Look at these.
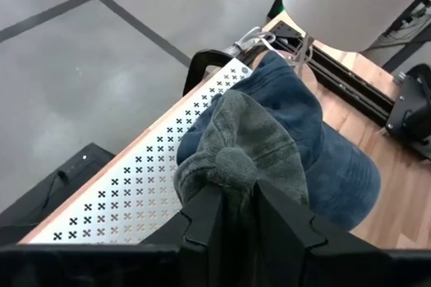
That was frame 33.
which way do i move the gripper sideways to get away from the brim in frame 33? left
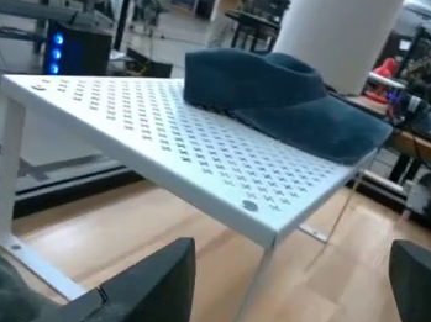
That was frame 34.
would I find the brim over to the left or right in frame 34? right
